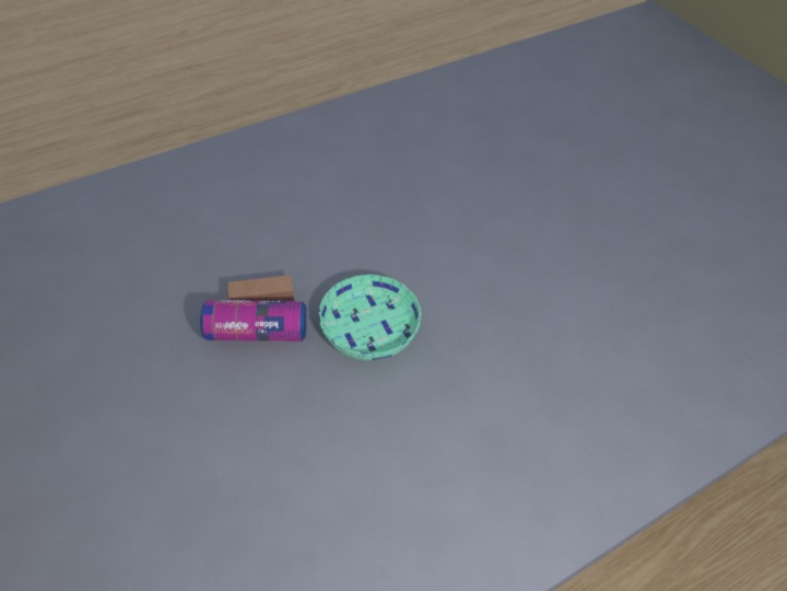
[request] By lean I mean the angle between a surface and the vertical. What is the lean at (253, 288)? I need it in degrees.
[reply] approx. 89°
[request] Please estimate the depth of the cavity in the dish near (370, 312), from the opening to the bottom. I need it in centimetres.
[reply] approx. 3 centimetres
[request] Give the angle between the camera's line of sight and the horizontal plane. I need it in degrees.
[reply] approx. 50°
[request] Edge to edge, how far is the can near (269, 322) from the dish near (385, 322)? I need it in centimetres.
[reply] approx. 2 centimetres
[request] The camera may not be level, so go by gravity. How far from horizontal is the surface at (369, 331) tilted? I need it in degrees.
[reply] approx. 0°
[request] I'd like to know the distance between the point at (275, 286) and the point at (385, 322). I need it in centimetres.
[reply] approx. 16 centimetres
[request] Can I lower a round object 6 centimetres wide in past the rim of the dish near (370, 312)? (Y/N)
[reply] Y
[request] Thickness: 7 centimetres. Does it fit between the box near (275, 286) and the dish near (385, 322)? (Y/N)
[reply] N
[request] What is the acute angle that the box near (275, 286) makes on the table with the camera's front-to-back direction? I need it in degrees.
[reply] approx. 77°
